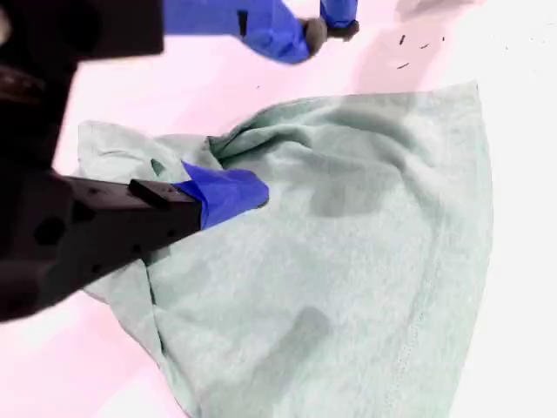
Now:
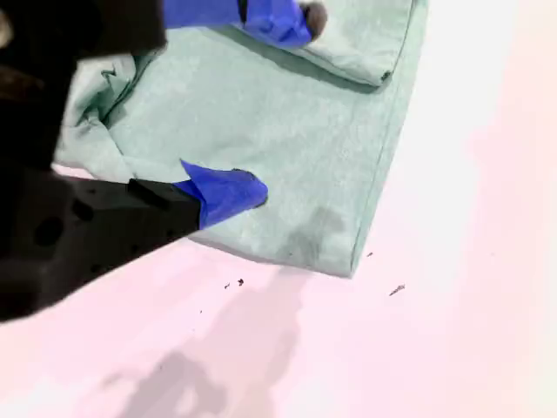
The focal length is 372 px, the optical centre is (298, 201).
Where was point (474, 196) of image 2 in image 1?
out of view
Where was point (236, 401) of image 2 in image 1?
out of view
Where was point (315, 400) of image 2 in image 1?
out of view
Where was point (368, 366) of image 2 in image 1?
out of view
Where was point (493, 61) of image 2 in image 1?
out of view
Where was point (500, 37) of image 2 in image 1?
out of view
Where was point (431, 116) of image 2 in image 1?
[543, 294]
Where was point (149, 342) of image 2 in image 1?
out of view
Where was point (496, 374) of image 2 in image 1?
out of view
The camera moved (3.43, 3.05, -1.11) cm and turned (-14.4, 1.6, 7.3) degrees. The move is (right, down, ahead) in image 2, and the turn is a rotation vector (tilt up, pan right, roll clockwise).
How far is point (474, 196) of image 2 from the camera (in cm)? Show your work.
Same point in image 1: out of view, so can't triangulate
Depth ≈ 14.9 cm
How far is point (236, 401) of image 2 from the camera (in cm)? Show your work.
Same point in image 1: out of view, so can't triangulate
Depth ≈ 14.7 cm
